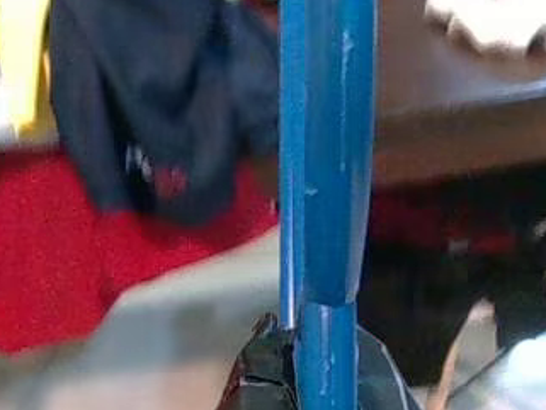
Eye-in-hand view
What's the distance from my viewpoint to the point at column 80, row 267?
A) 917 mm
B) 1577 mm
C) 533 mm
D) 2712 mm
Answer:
C
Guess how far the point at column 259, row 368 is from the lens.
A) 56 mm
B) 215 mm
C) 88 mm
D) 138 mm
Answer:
C
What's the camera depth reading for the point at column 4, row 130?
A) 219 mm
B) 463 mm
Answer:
B
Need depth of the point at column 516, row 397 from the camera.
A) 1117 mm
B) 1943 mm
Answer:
A
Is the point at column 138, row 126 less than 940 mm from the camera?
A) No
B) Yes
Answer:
B
